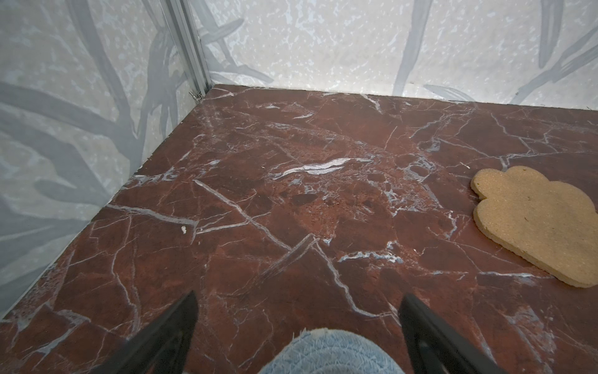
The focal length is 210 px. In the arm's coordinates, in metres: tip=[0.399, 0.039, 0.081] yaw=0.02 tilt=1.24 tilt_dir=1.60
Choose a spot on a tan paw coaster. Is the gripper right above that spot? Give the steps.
Tan paw coaster: at (536, 214)
Spot straight below the gripper: (299, 340)
Offset right in the picture ≈ 0.230 m
Offset up in the picture ≈ 0.090 m
Picture right, in the arm's axes = (cos(yaw), sin(yaw)) = (cos(0.02), sin(0.02)) = (1.000, 0.020)
Picture up, in the arm's axes = (-sin(yaw), cos(yaw)) = (-0.020, 1.000)
Move = offset right × picture right + offset up × picture up = 0.230 × (1.000, 0.020) + 0.090 × (-0.020, 1.000) = (0.228, 0.095) m
New position = tip + move = (0.399, 0.039) + (0.228, 0.095) = (0.627, 0.134) m
Length of the move = √(0.228² + 0.095²) = 0.247 m
Lined up (within 0.02 m)? 0.247 ≥ 0.02, so no
